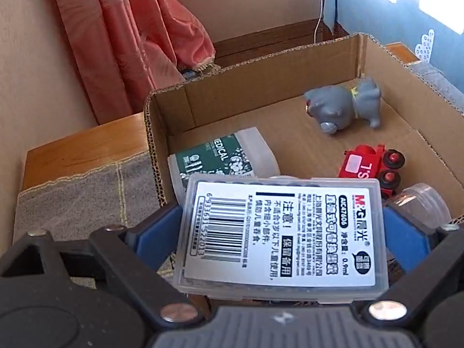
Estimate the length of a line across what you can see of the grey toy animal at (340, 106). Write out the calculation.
True size: about 7.3 cm
Edge pixels: (307, 111), (380, 102)
Size in pixels = sqrt((380 - 307)^2 + (111 - 102)^2) = 74 px
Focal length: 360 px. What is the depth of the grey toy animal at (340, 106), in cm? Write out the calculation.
Distance = focal length * true size / size in pixels = 360 * 7.3 / 74 = 35.5 cm
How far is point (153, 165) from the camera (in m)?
0.267
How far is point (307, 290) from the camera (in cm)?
12.3
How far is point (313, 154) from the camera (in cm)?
34.3
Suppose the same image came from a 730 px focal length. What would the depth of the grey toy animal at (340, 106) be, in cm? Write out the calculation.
Distance = focal length * true size / size in pixels = 730 * 7.3 / 74 = 72.0 cm
